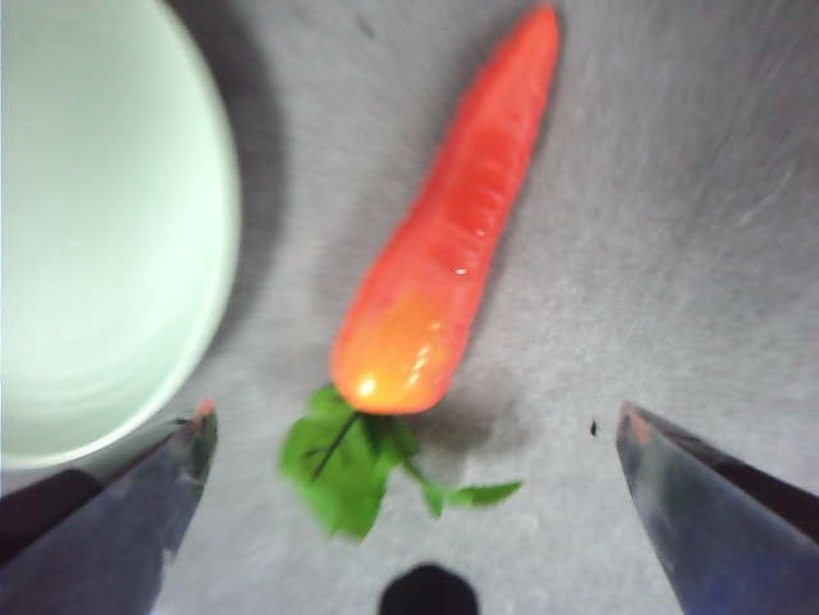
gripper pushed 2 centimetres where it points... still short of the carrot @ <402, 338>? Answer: yes
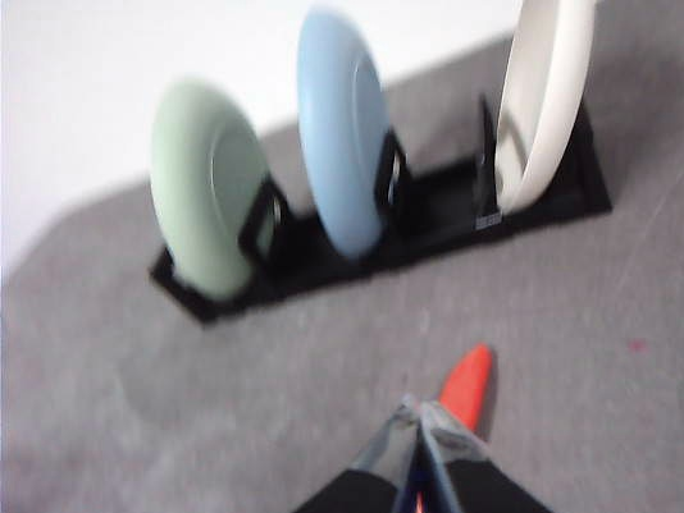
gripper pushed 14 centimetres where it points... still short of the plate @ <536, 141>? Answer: yes
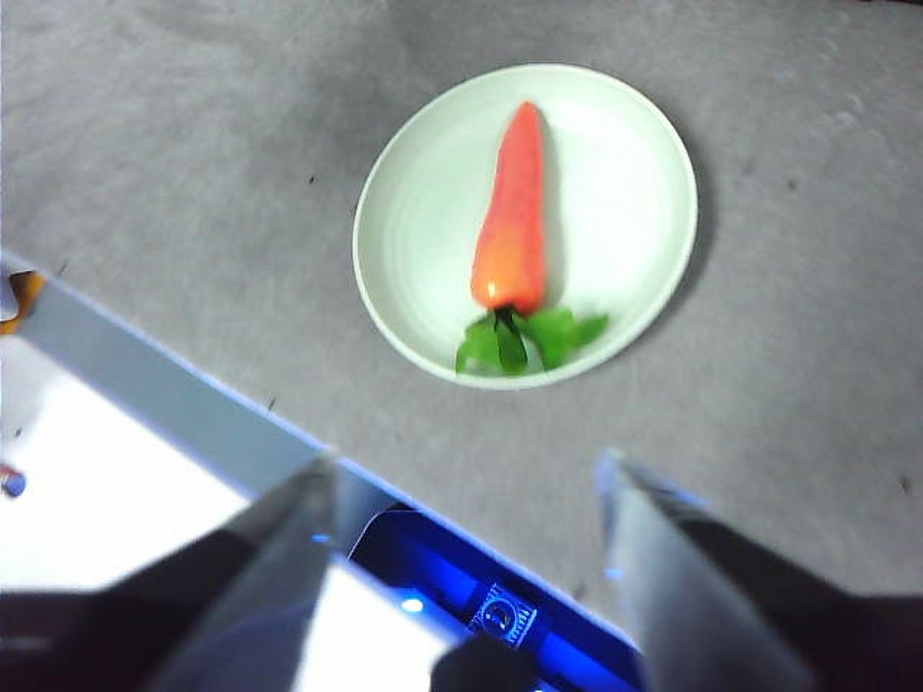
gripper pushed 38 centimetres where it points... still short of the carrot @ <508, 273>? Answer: no
